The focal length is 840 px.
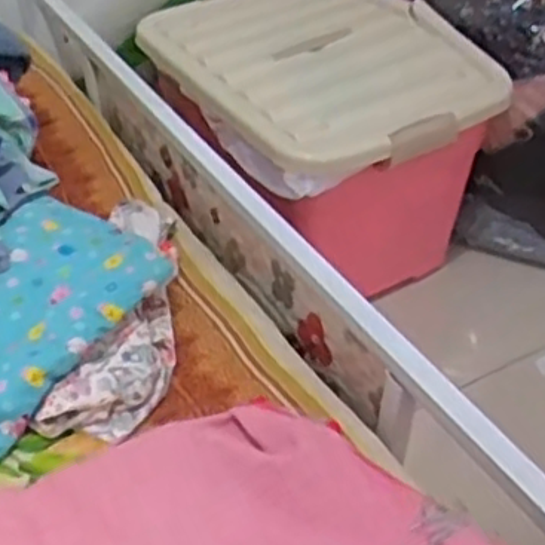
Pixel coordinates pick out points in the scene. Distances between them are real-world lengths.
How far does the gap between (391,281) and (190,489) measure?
99.6cm

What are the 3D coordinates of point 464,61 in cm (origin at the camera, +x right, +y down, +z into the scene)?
(30.6, -33.7, 139.3)

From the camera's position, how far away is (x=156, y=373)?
30.95 inches

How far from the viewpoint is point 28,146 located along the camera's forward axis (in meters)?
0.996

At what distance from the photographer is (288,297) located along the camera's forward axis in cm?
91.0

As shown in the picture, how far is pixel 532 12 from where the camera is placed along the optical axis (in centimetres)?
144.6

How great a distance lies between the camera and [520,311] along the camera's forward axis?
175.9cm

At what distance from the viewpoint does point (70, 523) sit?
63.4cm

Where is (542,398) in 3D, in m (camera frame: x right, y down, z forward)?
(0.466, 0.219, 1.485)

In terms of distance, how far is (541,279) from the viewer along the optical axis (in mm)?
1710

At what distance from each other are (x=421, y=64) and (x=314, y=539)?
96.5 cm

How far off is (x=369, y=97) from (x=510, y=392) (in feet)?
1.970

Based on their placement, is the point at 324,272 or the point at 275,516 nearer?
the point at 275,516

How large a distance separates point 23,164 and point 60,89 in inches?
12.35

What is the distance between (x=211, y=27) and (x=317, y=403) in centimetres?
93.2

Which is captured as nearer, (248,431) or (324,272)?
(248,431)

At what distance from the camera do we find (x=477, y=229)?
1.688 metres

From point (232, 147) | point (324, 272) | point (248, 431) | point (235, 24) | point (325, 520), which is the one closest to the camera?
point (325, 520)

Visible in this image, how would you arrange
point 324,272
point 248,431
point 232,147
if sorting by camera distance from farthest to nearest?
point 232,147 → point 324,272 → point 248,431

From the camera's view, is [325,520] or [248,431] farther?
[248,431]

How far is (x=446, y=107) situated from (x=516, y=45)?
20.1 cm

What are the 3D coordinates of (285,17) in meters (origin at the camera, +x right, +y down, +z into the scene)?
(0.023, -0.467, 1.569)

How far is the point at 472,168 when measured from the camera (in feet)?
5.094
